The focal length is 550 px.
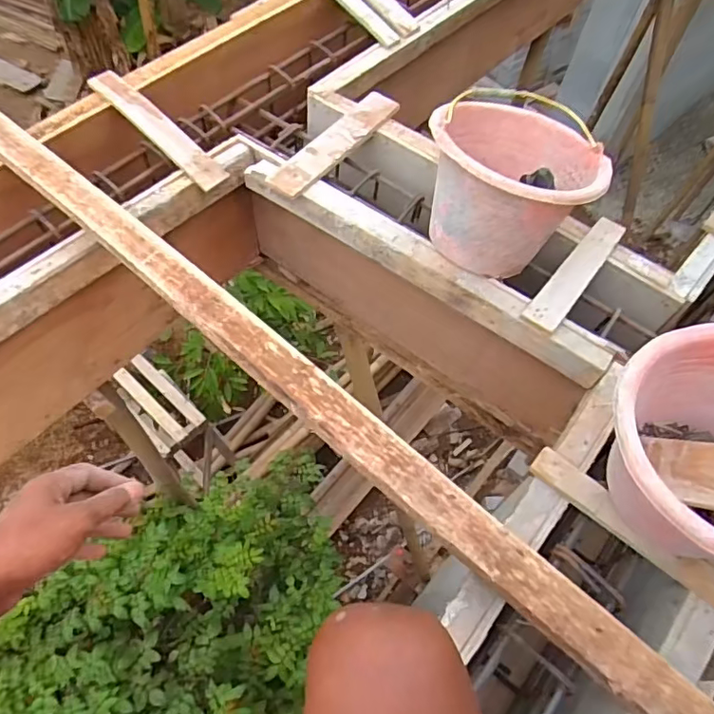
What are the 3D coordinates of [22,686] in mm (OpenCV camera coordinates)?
(-866, 854, 1415)

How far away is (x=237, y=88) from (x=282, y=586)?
5.357 feet

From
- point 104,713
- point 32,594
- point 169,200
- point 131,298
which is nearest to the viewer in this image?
point 169,200

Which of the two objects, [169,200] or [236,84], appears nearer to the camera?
[169,200]

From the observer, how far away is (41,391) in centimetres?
105.2

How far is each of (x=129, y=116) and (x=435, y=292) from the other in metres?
0.652

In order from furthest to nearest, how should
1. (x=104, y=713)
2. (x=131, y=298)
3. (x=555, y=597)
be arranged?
(x=104, y=713) → (x=131, y=298) → (x=555, y=597)

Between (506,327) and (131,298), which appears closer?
(506,327)

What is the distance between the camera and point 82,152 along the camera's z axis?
1023mm

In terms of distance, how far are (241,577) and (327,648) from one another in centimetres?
133.0

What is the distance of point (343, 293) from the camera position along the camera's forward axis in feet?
4.159

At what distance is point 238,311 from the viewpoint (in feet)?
2.559

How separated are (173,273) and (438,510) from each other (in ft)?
1.648

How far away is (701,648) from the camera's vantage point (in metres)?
0.667

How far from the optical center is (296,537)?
2067 mm

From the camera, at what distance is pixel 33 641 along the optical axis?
1599mm

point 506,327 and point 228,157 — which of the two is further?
point 228,157

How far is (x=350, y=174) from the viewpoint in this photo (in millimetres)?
1145

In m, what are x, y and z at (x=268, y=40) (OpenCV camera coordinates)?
(-0.193, -0.688, 1.188)

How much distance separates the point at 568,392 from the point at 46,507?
0.881m

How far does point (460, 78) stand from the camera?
5.146 feet

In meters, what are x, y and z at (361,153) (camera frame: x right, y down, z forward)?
(0.008, -0.403, 1.083)

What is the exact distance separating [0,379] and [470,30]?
1.356 m
